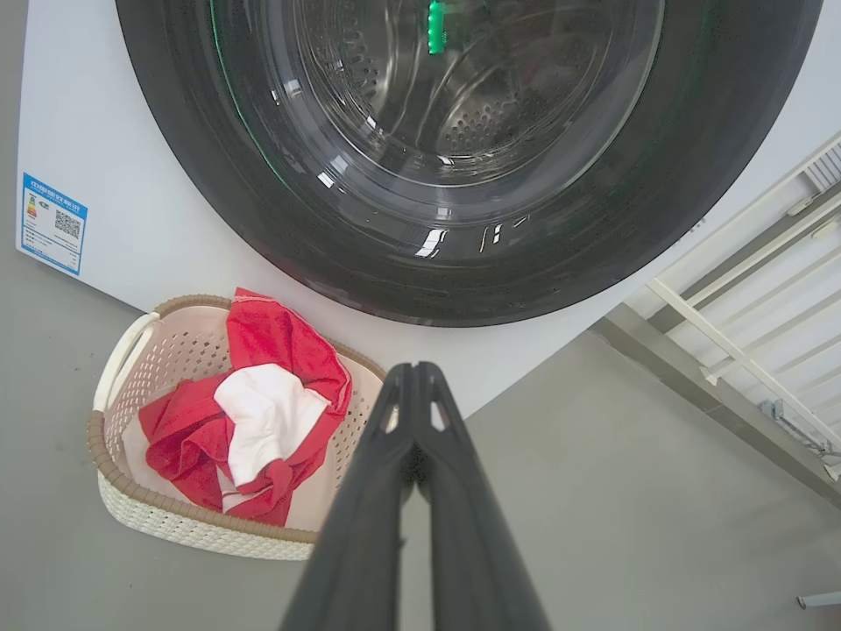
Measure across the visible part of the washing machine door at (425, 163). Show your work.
Actual size ≈ 44.8 cm
Endpoints: (180, 163), (746, 163)
Apparent size = 746 - 180 = 566 px
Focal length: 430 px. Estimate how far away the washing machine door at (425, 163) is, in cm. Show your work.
Depth = focal length × actual size / apparent size = 430 × 44.8 / 566 = 34.0 cm
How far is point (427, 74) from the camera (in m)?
0.365
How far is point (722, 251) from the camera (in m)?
1.376
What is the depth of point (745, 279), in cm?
135.5
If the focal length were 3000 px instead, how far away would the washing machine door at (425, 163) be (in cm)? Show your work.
Depth = focal length × actual size / apparent size = 3000 × 44.8 / 566 = 237.5 cm
